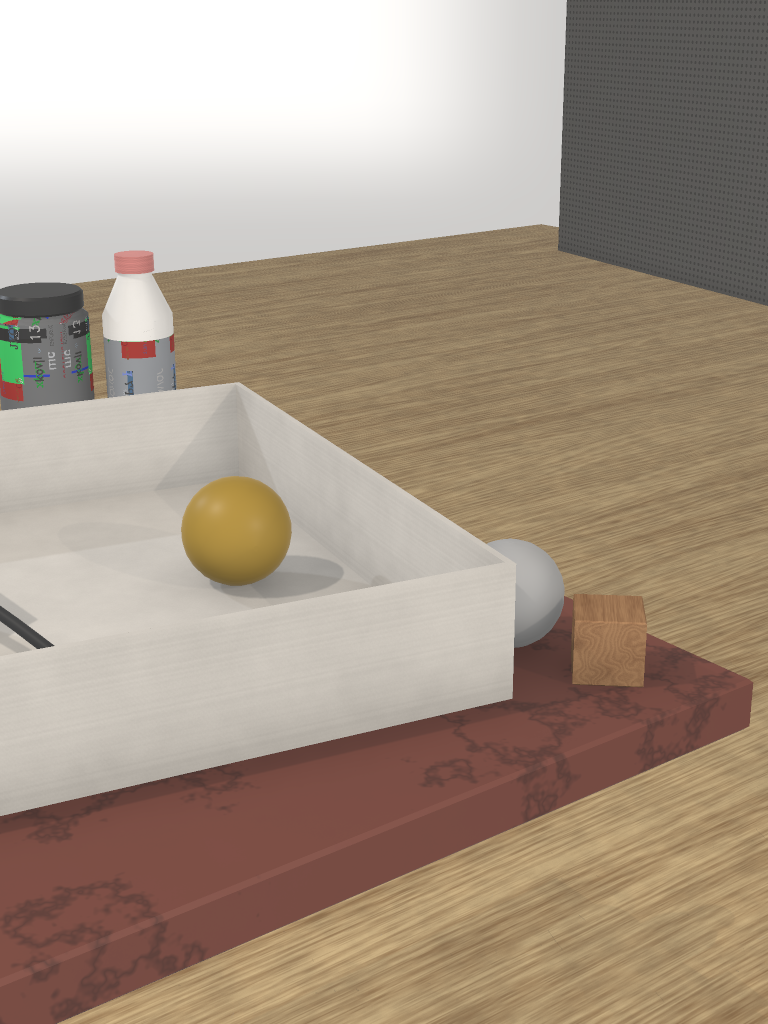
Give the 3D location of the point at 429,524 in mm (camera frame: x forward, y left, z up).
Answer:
(813, -25, -7)

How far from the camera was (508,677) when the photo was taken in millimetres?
758

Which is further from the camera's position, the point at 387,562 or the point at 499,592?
the point at 387,562

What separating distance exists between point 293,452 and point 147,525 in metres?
0.112

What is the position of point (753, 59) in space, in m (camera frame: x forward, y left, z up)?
(5.121, -1.281, 1.569)

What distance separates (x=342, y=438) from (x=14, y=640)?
292.7 cm

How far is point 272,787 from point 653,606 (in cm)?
211.5

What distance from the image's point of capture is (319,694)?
28.00 inches

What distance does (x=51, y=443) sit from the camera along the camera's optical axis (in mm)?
1027

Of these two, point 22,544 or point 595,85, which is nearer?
point 22,544

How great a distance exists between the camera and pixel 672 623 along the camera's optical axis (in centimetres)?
265.0

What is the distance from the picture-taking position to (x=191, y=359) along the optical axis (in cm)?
453.9

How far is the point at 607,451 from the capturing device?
3627mm

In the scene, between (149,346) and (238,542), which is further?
(149,346)

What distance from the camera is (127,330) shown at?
112.5 cm

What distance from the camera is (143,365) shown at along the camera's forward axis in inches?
44.67

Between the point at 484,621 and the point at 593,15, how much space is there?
18.335 ft

